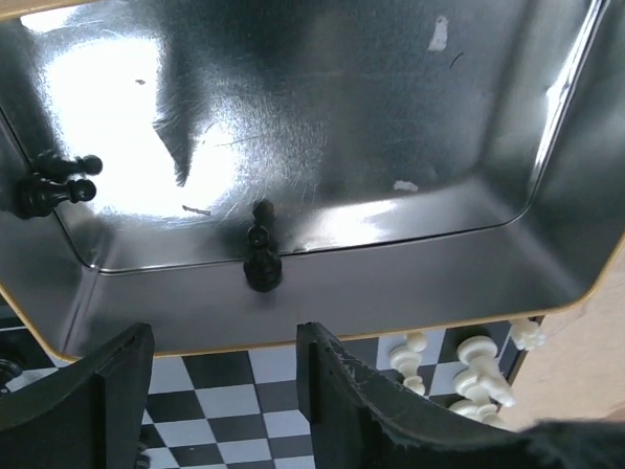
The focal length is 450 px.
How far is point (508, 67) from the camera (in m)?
0.143
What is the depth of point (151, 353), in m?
0.139
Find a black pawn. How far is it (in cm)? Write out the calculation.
Pixel: (42, 194)
Edge pixels: (18, 196), (93, 196)
Apparent size = 93 - 18 = 75 px
Real size ~ 2.5 cm
Depth = focal length * real size / apparent size = 450 * 2.5 / 75 = 15.0 cm
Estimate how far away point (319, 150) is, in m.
0.161
